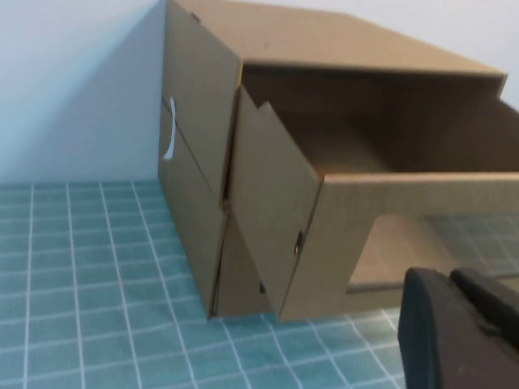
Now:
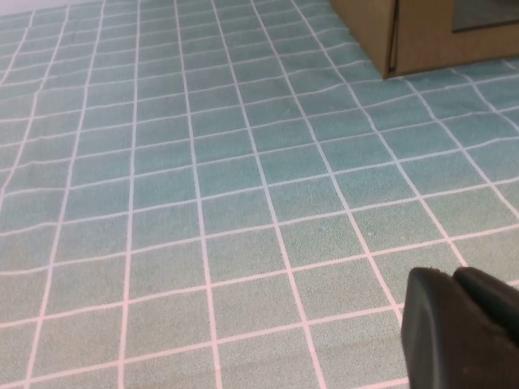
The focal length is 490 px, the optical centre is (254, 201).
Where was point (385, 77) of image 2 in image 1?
[209, 319]
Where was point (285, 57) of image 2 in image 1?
[127, 285]
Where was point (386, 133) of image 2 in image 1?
[201, 384]
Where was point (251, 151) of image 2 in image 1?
out of view
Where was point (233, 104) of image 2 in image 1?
[71, 338]
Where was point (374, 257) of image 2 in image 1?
out of view
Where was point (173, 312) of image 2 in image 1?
out of view
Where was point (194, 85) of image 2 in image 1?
[36, 310]
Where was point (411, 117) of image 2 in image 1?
[223, 367]
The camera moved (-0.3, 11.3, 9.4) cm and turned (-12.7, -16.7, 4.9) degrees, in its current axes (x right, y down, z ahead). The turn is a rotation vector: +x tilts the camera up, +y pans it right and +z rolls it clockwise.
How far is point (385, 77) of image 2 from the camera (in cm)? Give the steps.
Same point in image 1: (209, 319)
Lens distortion: small
With the camera's turn undone = (209, 319) rotated by (12.7, 16.7, -4.9) degrees = (359, 206)
Parallax in y = 206 - 77 = 129 px
Pixels from centre = 206 - 201 = 5 px
Depth = (focal length * move down - pixels from centre * move ahead) / parallax = (490 * 11.3 - 5 * 9.4) / 129 = (5537 - 47) / 129 = 5490 / 129 = 42.6 cm
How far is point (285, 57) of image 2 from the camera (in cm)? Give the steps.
Same point in image 1: (127, 285)
Lens distortion: small
With the camera's turn undone = (127, 285) rotated by (12.7, 16.7, -4.9) degrees = (276, 178)
Parallax in y = 178 - 57 = 121 px
Pixels from centre = 178 - 201 = -23 px
Depth = (focal length * move down - pixels from centre * move ahead) / parallax = (490 * 11.3 - (-23) * 9.4) / 121 = (5537 - (-216.2)) / 121 = 5753.2 / 121 = 47.5 cm
